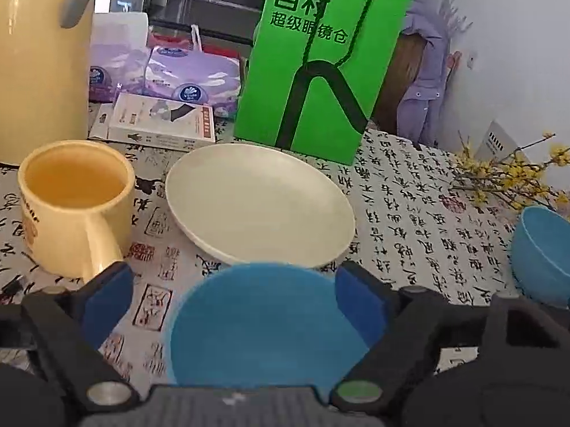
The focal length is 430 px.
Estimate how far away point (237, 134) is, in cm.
56.7
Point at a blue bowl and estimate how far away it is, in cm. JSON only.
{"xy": [267, 325], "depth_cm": 29.1}
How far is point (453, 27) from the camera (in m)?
1.99
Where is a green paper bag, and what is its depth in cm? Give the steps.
Position in the image: (324, 46)
Opposite edges: (255, 35), (386, 72)
Size in the image = sqrt((386 - 255)^2 + (72 - 35)^2) = 136 px
Real size: about 16.8 cm
Depth = focal length * real size / size in the image = 430 * 16.8 / 136 = 53.1 cm
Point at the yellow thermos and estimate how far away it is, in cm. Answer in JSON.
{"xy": [31, 23], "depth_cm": 34.6}
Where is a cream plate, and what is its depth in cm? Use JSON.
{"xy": [261, 203], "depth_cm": 46.1}
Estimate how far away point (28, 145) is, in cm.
40.6
